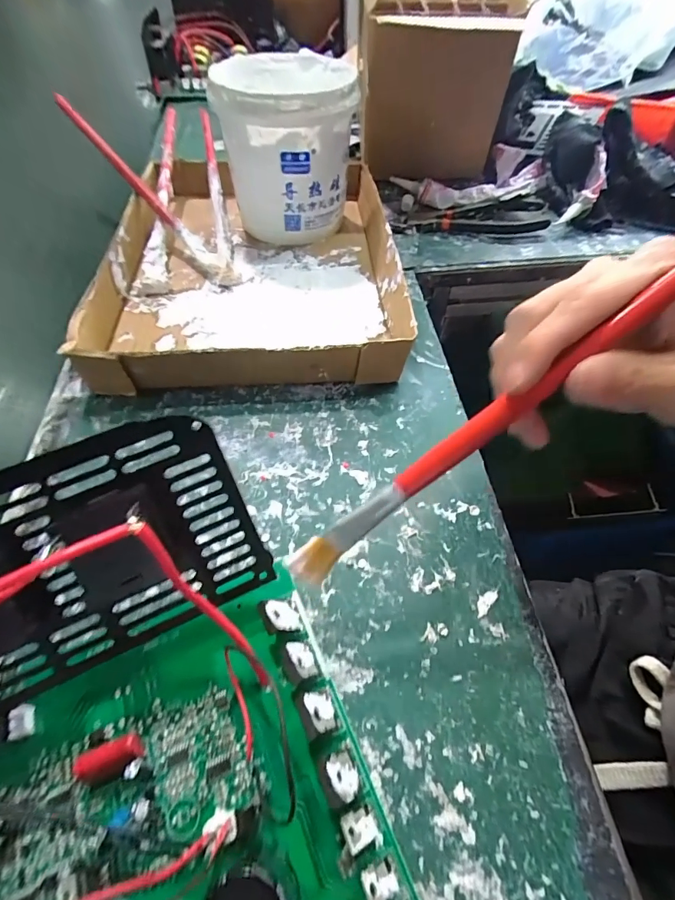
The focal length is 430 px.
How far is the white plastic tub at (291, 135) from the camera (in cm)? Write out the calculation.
Edges: (279, 52), (279, 246)
True size: about 18.0 cm
Size in the image = 246 - 52 = 194 px
Distance from the camera = focal length * true size / size in the image = 430 * 18.0 / 194 = 39.9 cm
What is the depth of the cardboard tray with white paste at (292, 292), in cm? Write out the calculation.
Edges: (58, 348), (416, 332)
True size: about 31.7 cm
Size in the image = sqrt((416 - 58)^2 + (348 - 332)^2) = 358 px
Distance from the camera = focal length * true size / size in the image = 430 * 31.7 / 358 = 38.1 cm
